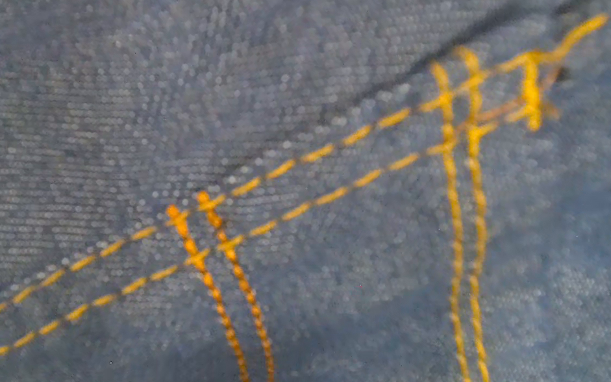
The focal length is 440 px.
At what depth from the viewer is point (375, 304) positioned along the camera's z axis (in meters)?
0.089

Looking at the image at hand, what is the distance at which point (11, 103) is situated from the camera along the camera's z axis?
0.073 m

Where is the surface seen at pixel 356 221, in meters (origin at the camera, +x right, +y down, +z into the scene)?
(0.008, 0.006, 0.085)

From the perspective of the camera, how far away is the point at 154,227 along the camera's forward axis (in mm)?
80

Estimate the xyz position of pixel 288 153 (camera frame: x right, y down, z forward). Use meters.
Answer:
(-0.004, -0.006, 0.082)

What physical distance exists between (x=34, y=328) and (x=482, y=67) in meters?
0.093

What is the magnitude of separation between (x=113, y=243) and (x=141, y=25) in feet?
0.126

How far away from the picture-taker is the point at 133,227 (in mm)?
79

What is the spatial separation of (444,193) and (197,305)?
4.9cm

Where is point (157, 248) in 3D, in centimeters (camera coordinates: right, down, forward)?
(-2.9, 1.0, 8.0)

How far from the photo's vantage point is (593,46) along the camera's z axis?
84 mm

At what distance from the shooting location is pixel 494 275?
3.58 inches

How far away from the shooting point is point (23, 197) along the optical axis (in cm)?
7.4

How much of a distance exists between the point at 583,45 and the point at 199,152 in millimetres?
64

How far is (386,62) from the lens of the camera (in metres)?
0.082

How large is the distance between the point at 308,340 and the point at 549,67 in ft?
0.196

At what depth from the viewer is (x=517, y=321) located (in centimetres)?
9.4
